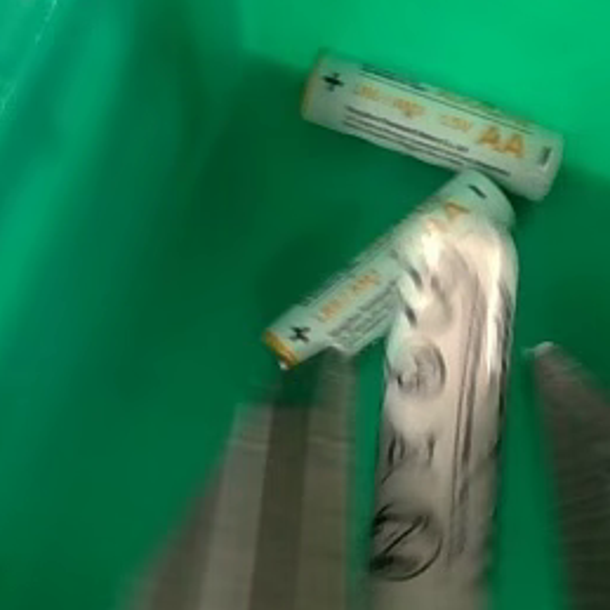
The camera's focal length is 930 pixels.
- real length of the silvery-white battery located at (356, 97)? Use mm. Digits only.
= 51
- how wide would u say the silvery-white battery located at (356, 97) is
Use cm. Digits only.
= 1.4
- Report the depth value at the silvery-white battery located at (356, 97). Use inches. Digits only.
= 7.1
